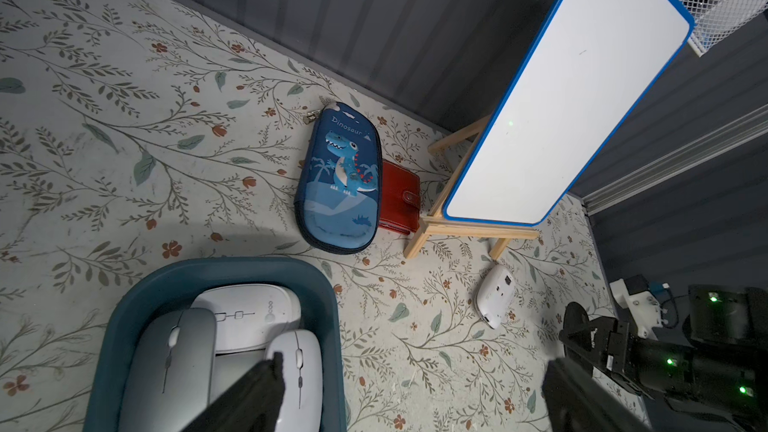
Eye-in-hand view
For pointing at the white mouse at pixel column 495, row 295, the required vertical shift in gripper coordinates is down.
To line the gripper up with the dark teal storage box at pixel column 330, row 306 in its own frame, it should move 7.8 cm to the left and 11.9 cm down.
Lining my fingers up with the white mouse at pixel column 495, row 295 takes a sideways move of 13.5 cm to the right.
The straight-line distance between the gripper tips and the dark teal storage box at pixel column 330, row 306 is 20.7 cm.
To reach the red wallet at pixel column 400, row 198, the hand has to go left.
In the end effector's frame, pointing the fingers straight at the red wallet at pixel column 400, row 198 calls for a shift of 1.4 cm to the left and 9.7 cm down.
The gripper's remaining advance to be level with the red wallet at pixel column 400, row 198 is 34.2 cm.
